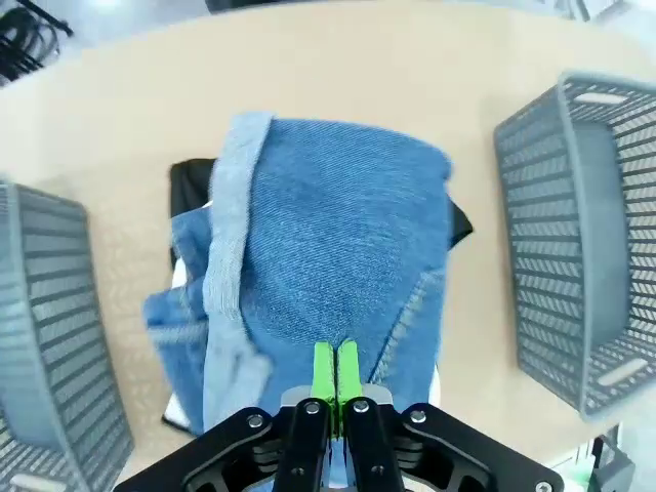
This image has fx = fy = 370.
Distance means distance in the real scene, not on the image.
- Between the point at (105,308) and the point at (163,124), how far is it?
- 19.2 centimeters
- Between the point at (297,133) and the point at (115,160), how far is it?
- 24.5 centimeters
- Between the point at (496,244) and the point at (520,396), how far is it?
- 18.6 centimeters
